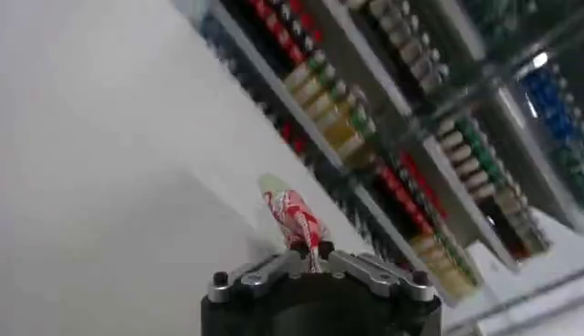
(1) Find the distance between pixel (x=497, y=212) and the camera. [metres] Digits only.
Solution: 1.417
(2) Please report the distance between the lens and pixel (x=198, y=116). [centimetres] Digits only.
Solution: 36.3
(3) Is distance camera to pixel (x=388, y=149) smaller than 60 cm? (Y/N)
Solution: N
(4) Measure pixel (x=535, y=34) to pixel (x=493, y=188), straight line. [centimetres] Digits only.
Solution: 63.6
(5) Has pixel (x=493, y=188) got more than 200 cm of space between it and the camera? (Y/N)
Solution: N
